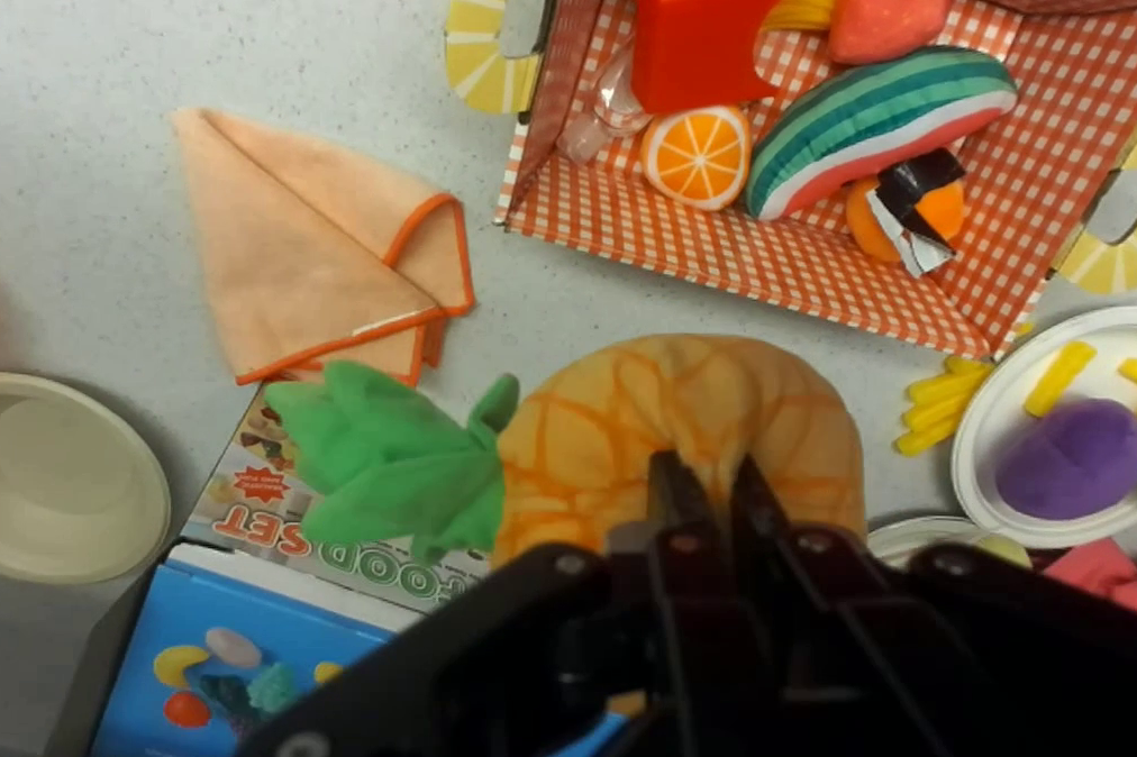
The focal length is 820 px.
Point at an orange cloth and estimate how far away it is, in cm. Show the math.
Location: (306, 247)
Edges: (197, 245), (467, 247)
Size in pixels = sqrt((467 - 197)^2 + (247 - 245)^2) = 270 px
Actual size: about 14.5 cm
Distance = focal length * actual size / size in pixels = 820 * 14.5 / 270 = 44.0 cm
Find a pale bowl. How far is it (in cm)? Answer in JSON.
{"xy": [35, 477], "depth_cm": 53.1}
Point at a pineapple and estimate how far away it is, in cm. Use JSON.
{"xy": [585, 438], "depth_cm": 17.2}
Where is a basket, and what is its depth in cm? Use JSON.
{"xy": [743, 285], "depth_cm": 38.6}
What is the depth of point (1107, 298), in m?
0.504
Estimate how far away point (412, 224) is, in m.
0.438
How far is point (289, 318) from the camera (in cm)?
46.2
